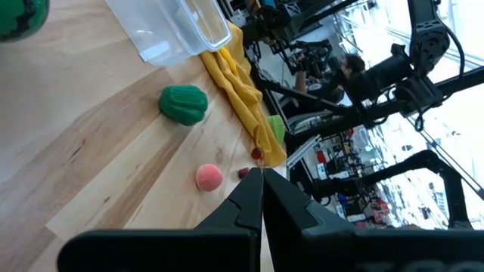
Q1. Should someone push the red ball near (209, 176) leftward, as the camera sees it, to bring it within the gripper's reach?
A1. no

Q2. Gripper yanks the red ball sideways, camera view: which way does it go, left or right?
A2. right

